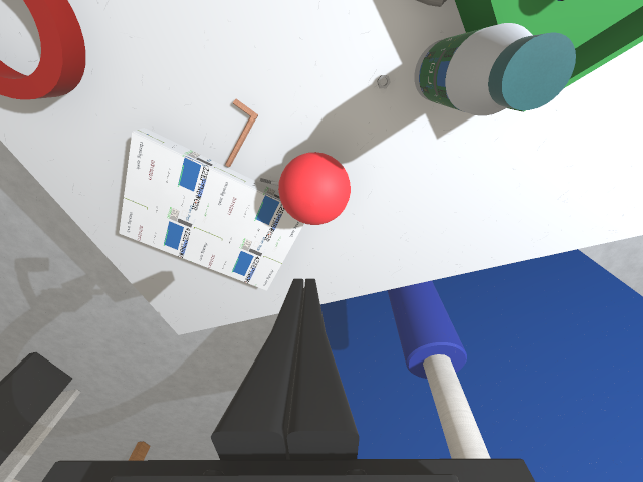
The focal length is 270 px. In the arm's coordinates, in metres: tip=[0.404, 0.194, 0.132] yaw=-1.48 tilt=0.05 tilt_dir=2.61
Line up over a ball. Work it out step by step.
Ball: at (314, 188)
Where the gripper would land: (314, 205)
Error right in the image ≈ 0.001 m
Error up in the image ≈ 0.013 m
Image right, in the arm's axes = (cos(yaw), sin(yaw)) = (cos(-1.48), sin(-1.48)) = (0.091, -0.996)
Image up, in the arm's axes = (-sin(yaw), cos(yaw)) = (0.996, 0.091)
Move = error right × image right + error up × image up = 0.001 × (0.091, -0.996) + 0.013 × (0.996, 0.091) = (0.013, 0.000) m
Goal = tip + move = (0.404, 0.194) + (0.013, 0.000) = (0.417, 0.194) m
Distance to move = √(0.013² + 0.000²) = 0.013 m
Lined up to begin with (within 0.02 m)? 0.013 < 0.02, so yes
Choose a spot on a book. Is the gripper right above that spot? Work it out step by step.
Book: at (204, 211)
Where the gripper would land: (314, 205)
Error right in the image ≈ -0.119 m
Error up in the image ≈ -0.030 m
Image right, in the arm's axes = (cos(yaw), sin(yaw)) = (cos(-1.48), sin(-1.48)) = (0.091, -0.996)
Image up, in the arm's axes = (-sin(yaw), cos(yaw)) = (0.996, 0.091)
Move = error right × image right + error up × image up = -0.119 × (0.091, -0.996) + (-0.030) × (0.996, 0.091) = (-0.041, 0.116) m
Goal = tip + move = (0.404, 0.194) + (-0.041, 0.116) = (0.363, 0.310) m
Distance to move = √((-0.041)² + 0.116²) = 0.123 m
Lined up (within 0.02 m)? 0.123 ≥ 0.02, so no
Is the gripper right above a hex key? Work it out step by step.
Hex key: at (244, 132)
Where the gripper would land: (314, 205)
Error right in the image ≈ -0.068 m
Error up in the image ≈ 0.046 m
Image right, in the arm's axes = (cos(yaw), sin(yaw)) = (cos(-1.48), sin(-1.48)) = (0.091, -0.996)
Image up, in the arm's axes = (-sin(yaw), cos(yaw)) = (0.996, 0.091)
Move = error right × image right + error up × image up = -0.068 × (0.091, -0.996) + 0.046 × (0.996, 0.091) = (0.040, 0.072) m
Goal = tip + move = (0.404, 0.194) + (0.040, 0.072) = (0.444, 0.266) m
Distance to move = √(0.040² + 0.072²) = 0.082 m
Lined up (within 0.02 m)? 0.082 ≥ 0.02, so no
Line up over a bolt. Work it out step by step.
Bolt: at (269, 181)
Where the gripper would land: (314, 205)
Error right in the image ≈ -0.049 m
Error up in the image ≈ -0.003 m
Image right, in the arm's axes = (cos(yaw), sin(yaw)) = (cos(-1.48), sin(-1.48)) = (0.091, -0.996)
Image up, in the arm's axes = (-sin(yaw), cos(yaw)) = (0.996, 0.091)
Move = error right × image right + error up × image up = -0.049 × (0.091, -0.996) + (-0.003) × (0.996, 0.091) = (-0.007, 0.049) m
Goal = tip + move = (0.404, 0.194) + (-0.007, 0.049) = (0.397, 0.243) m
Distance to move = √((-0.007)² + 0.049²) = 0.049 m
Lined up to begin with (within 0.02 m)? 0.049 ≥ 0.02, so no
